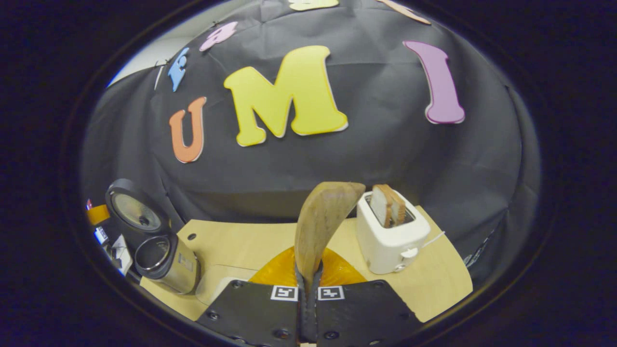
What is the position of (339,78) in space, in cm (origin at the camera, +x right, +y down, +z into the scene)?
(8.5, -30.6, 29.6)

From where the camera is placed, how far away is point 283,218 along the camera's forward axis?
1.991ft

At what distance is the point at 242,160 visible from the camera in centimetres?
50.0

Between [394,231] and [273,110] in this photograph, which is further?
[273,110]

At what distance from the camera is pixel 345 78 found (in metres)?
0.293

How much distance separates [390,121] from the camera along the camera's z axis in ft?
1.023

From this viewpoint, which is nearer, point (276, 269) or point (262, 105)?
point (276, 269)

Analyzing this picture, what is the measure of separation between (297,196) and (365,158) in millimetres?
251

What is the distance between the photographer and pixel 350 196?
0.287ft

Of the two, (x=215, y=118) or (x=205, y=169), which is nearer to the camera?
(x=215, y=118)

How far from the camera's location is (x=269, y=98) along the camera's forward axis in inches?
14.65

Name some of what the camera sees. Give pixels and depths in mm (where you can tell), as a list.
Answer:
- metal cup (166, 262)
- wooden spoon (320, 224): 87 mm
- toaster (391, 236): 246 mm

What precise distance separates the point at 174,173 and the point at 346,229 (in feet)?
3.010

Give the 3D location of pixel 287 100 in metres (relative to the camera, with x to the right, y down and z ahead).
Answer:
(-0.048, -0.265, 0.363)

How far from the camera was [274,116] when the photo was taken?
397 mm

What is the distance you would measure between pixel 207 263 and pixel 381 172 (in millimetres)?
668

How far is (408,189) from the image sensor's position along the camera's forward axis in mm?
415

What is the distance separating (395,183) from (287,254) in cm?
40.6
